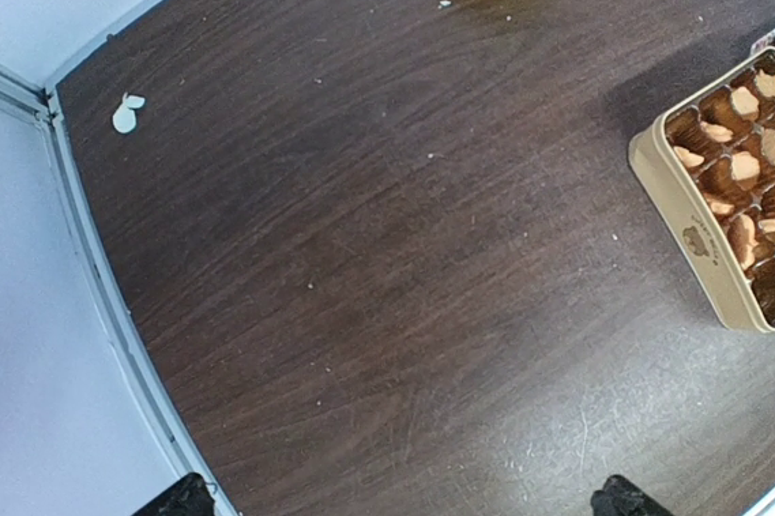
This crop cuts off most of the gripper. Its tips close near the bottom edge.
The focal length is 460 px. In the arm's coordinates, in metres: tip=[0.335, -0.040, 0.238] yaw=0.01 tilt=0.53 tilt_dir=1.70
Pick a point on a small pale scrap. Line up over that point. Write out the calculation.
Small pale scrap: at (125, 112)
Spot straight below the gripper: (427, 379)
Error right in the image ≈ -0.268 m
Error up in the image ≈ 0.223 m
Image right, in the arm's axes = (cos(yaw), sin(yaw)) = (cos(0.01), sin(0.01)) = (1.000, 0.010)
Image up, in the arm's axes = (-sin(yaw), cos(yaw)) = (-0.010, 1.000)
Move = error right × image right + error up × image up = -0.268 × (1.000, 0.010) + 0.223 × (-0.010, 1.000) = (-0.270, 0.220) m
Goal = tip + move = (0.335, -0.040) + (-0.270, 0.220) = (0.065, 0.180) m
Distance to move = √((-0.270)² + 0.220²) = 0.348 m
Lined up before the move (within 0.02 m)? 0.348 ≥ 0.02, so no
